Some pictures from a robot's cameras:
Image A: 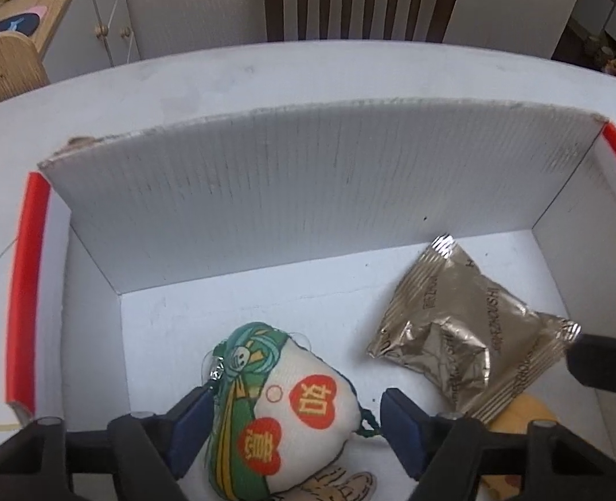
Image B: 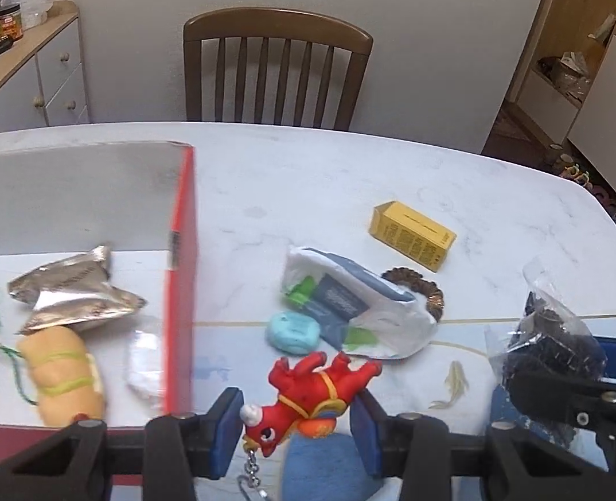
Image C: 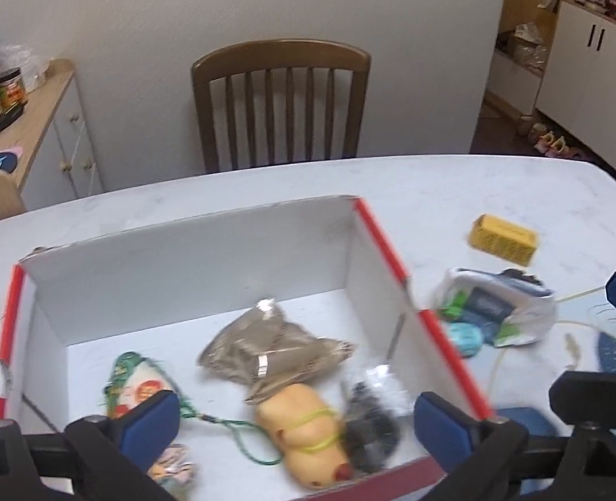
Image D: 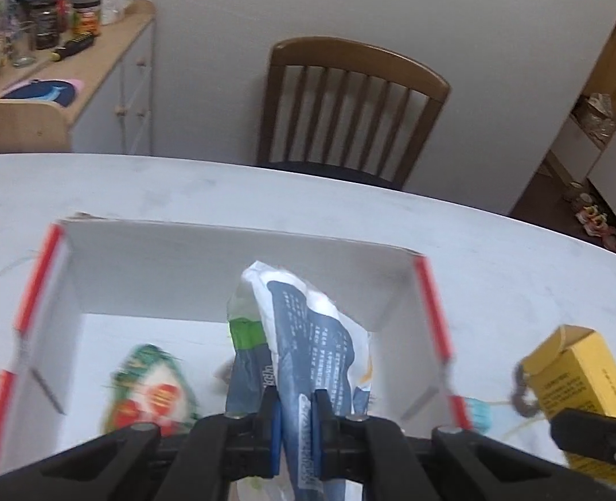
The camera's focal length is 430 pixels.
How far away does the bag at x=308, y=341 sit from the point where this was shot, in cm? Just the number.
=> 15.3
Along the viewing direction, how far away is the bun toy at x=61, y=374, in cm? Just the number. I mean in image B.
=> 21.7
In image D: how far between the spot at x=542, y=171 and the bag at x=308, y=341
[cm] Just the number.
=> 300.9
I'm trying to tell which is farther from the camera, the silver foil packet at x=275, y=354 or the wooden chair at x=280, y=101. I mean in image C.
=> wooden chair
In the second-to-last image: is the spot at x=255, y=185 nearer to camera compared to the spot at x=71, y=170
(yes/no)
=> Yes.
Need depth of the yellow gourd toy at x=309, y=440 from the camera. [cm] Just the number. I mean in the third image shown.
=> 25.2
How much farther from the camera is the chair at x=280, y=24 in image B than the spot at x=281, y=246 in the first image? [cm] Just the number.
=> 69.5
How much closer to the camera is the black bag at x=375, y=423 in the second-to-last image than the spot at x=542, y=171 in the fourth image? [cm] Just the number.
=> 235.8
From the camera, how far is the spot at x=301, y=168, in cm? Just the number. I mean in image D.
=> 113.4
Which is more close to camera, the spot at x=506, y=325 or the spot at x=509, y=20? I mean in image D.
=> spot at x=506, y=325
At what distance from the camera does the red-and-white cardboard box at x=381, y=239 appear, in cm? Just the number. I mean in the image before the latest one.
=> 31.0
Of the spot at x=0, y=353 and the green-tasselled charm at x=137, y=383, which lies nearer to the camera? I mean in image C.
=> spot at x=0, y=353
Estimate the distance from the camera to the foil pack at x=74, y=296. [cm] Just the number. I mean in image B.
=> 26.1
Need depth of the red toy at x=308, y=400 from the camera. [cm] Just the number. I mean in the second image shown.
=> 13.5
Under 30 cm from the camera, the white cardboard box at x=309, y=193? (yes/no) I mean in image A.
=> Yes.
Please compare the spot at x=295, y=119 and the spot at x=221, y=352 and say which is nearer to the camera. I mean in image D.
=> spot at x=221, y=352
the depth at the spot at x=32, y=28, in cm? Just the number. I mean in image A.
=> 35.5
